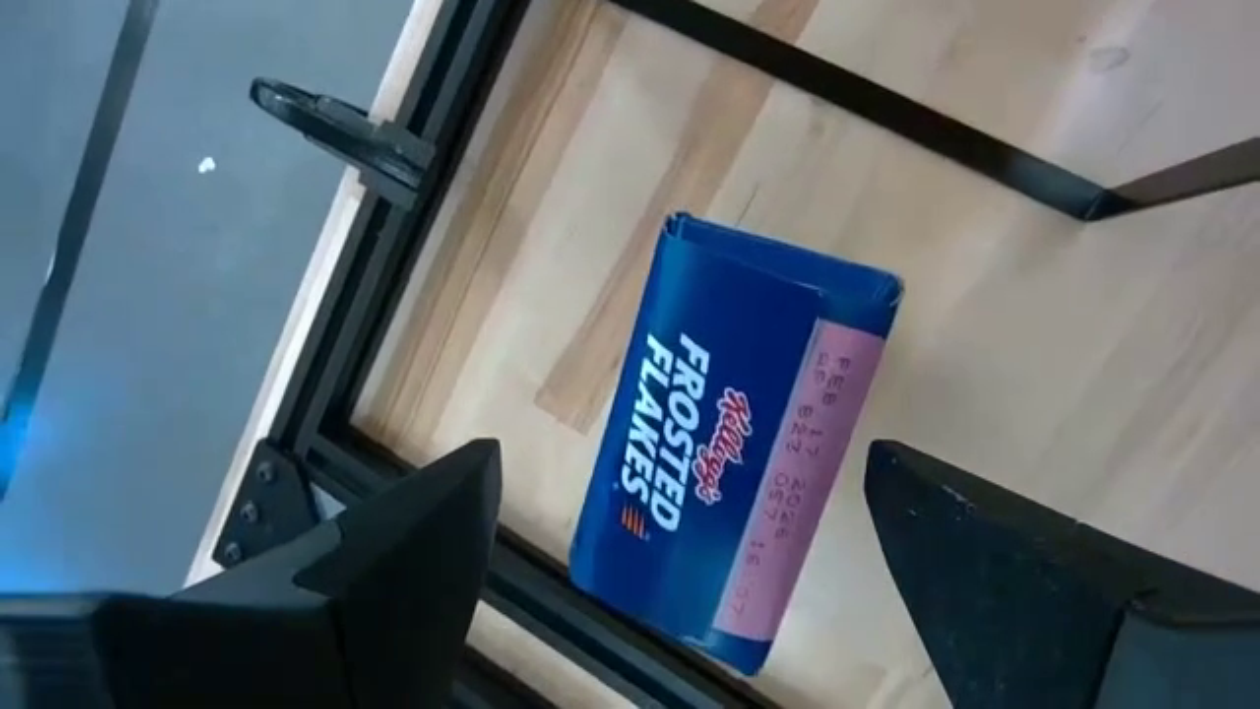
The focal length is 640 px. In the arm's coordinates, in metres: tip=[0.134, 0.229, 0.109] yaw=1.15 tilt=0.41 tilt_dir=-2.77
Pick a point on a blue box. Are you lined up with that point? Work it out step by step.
Blue box: pixel (739, 463)
Where the gripper would land: (693, 471)
Gap right in the picture ~ 0.009 m
Gap up in the picture ~ 0.004 m
Picture right, in the arm's axes = (cos(yaw), sin(yaw)) = (cos(1.15), sin(1.15)) = (0.408, 0.913)
Picture up, in the arm's axes = (-sin(yaw), cos(yaw)) = (-0.913, 0.408)
Move = gap right * picture right + gap up * picture up = 0.009 * (0.408, 0.913) + 0.004 * (-0.913, 0.408) = (0.000, 0.010) m
Target = tip + move = (0.134, 0.229) + (0.000, 0.010) = (0.134, 0.239) m
Distance to move = sqrt(0.000**2 + 0.010**2) = 0.010 m
Lined up (within 0.02 m)? 0.010 < 0.02, so yes
